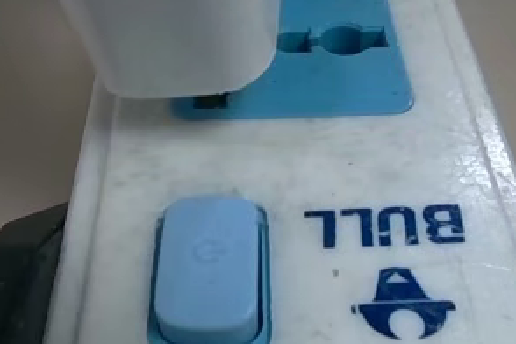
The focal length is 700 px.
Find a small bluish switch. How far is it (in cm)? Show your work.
Pixel: (209, 299)
Edges: (155, 277), (262, 277)
Apparent size = 262 - 155 = 107 px
Actual size ≈ 1.1 cm
Depth = focal length × actual size / apparent size = 700 × 1.1 / 107 = 7.2 cm
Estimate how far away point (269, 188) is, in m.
0.08
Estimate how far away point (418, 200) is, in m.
0.08
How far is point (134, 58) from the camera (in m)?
0.08
